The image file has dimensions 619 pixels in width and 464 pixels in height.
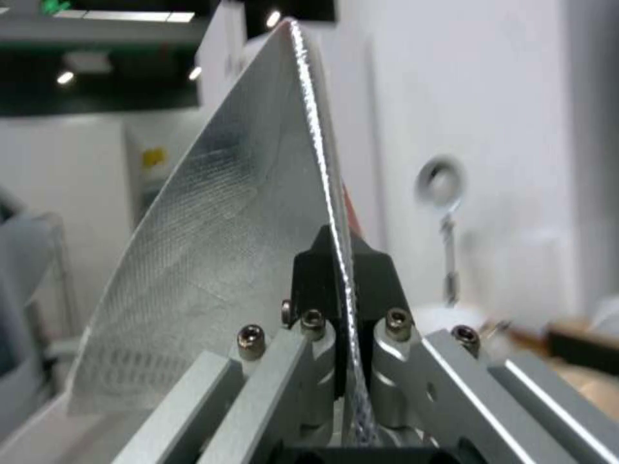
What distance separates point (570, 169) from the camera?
72.1 cm

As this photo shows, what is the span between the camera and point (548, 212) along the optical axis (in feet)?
2.54

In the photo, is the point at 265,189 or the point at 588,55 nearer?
the point at 265,189

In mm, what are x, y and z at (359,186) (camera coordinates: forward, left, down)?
(1572, -255, -181)

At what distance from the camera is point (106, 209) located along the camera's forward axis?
2.65 m

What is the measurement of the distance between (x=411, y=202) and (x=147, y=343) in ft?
4.17

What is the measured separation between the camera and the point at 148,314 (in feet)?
0.56

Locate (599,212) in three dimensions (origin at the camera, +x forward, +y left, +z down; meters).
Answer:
(0.740, -0.703, -0.041)

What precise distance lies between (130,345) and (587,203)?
0.95 meters

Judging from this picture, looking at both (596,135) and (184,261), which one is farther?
(596,135)

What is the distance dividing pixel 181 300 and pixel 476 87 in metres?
1.05

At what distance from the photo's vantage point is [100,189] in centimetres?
262.4

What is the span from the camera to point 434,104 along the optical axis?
113.4 cm

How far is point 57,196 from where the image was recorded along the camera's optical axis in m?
2.47

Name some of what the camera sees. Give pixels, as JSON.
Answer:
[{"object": "bag", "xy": [212, 252]}]

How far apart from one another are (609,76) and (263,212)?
985 millimetres

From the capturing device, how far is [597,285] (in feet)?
2.43

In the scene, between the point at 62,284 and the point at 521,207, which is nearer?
the point at 521,207
